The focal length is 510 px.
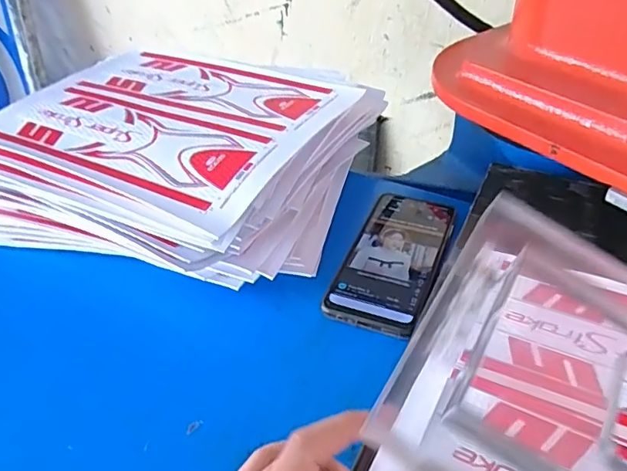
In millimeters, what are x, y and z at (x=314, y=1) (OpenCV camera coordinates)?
(2, -487, 1067)

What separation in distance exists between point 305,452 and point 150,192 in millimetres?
269

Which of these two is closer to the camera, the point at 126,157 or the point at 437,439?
the point at 437,439

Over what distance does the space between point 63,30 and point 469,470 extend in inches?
67.54

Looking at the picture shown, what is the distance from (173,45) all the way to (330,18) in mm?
538

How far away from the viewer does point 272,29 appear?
45.44 inches

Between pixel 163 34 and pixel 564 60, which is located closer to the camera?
pixel 564 60

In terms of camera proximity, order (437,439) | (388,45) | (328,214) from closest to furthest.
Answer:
(437,439) → (328,214) → (388,45)

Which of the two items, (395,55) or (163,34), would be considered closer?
(395,55)

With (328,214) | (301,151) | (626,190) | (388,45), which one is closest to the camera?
(626,190)

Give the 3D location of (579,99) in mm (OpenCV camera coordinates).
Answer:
(235, -120, 446)

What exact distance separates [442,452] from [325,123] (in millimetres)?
307

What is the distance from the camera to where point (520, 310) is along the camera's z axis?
0.36 meters

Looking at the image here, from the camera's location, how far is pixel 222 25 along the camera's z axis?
1259 millimetres

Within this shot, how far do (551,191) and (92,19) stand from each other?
4.990 ft

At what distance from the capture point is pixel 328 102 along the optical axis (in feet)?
1.68

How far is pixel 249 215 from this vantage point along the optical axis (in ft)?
1.34

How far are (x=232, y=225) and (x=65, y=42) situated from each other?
1515 millimetres

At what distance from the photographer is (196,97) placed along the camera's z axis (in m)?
0.54

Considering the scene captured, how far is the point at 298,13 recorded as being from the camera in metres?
1.10

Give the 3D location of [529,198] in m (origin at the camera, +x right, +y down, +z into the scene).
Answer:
(0.203, -0.035, 0.477)

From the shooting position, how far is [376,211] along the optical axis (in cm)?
49.5

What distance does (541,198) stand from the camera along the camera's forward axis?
47.5cm
